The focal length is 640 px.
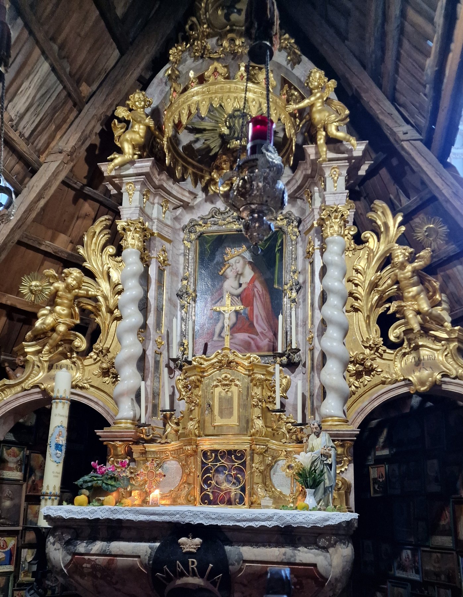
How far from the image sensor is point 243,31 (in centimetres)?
772

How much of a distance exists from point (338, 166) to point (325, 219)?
68 cm

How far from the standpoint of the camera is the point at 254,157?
4.54 meters

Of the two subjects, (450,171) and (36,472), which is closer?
(450,171)

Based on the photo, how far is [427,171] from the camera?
685cm

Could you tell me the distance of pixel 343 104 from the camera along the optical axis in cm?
756

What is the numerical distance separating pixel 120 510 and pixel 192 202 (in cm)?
434

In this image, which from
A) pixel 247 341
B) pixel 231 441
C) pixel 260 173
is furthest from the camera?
pixel 247 341

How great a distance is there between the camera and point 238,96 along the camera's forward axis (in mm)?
7160

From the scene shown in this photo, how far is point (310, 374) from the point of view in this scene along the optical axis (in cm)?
687

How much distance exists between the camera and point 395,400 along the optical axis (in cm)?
833

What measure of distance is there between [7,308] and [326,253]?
4.02 m

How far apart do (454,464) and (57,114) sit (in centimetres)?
615

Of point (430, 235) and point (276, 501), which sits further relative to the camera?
point (430, 235)

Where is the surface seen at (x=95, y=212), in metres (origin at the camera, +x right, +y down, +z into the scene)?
(-1.84, -1.16, 8.61)

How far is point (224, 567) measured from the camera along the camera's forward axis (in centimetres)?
465

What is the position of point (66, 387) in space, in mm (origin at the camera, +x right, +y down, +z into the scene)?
(-1567, 840, 6035)

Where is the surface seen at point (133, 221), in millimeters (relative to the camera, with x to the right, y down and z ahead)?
(-1128, -890, 7320)

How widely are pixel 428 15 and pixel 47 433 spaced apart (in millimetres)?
6819

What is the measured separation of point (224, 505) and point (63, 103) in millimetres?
4969

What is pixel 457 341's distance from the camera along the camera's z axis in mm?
6543

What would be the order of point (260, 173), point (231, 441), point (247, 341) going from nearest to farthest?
point (260, 173), point (231, 441), point (247, 341)

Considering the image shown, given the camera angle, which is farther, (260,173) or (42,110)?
(42,110)
